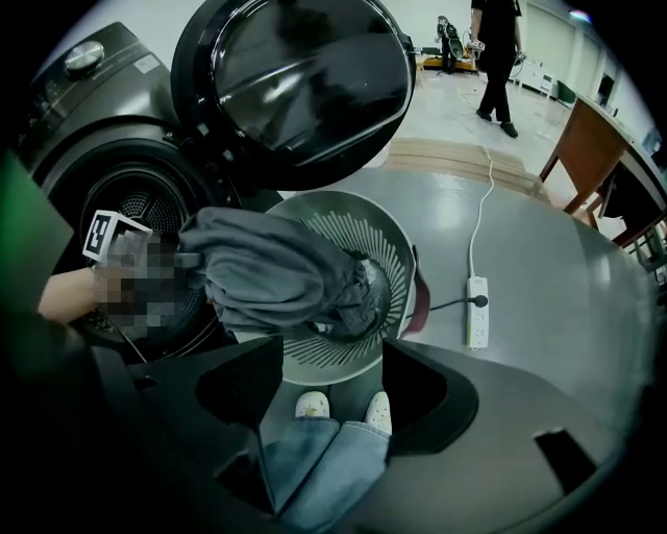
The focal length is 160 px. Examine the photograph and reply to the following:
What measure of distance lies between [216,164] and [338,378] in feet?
1.34

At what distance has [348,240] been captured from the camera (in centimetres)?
43.4

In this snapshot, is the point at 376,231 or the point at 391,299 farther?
the point at 391,299

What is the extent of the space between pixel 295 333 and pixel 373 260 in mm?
308

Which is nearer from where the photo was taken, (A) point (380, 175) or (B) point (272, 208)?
(B) point (272, 208)

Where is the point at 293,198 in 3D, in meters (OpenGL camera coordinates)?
(-0.083, 0.135, -0.306)

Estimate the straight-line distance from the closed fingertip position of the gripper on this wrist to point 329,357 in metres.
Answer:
0.24

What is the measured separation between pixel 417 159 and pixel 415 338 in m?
0.91

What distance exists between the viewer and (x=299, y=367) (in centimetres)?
23.3

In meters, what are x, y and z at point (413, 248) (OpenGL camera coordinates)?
(0.100, 0.019, -0.185)

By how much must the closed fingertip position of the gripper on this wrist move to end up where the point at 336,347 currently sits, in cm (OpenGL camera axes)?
(1.4, -16.9, -28.0)

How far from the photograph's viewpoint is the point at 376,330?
41.0cm

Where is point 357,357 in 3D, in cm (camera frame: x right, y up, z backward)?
(4.1, -15.8, -24.1)

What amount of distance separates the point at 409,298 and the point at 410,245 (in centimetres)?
7.6

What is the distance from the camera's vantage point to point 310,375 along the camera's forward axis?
19.9 cm

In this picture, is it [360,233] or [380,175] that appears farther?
[380,175]

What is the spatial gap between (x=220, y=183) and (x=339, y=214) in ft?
0.88

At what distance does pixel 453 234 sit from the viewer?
0.44 m

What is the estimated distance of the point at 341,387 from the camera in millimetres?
402

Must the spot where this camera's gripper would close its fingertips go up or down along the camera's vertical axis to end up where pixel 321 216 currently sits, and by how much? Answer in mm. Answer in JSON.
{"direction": "up", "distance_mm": 163}

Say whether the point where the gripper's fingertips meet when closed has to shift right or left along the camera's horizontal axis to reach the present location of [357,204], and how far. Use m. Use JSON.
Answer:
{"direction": "right", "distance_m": 0.050}

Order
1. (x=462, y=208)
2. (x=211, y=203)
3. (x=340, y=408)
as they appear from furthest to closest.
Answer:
(x=462, y=208) > (x=340, y=408) > (x=211, y=203)

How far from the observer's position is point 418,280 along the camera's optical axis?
201 mm

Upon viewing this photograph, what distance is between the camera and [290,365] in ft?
0.77

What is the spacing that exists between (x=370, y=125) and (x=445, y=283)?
1.459 feet

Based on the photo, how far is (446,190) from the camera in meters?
0.50

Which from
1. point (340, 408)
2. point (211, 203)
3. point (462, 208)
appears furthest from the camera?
point (462, 208)
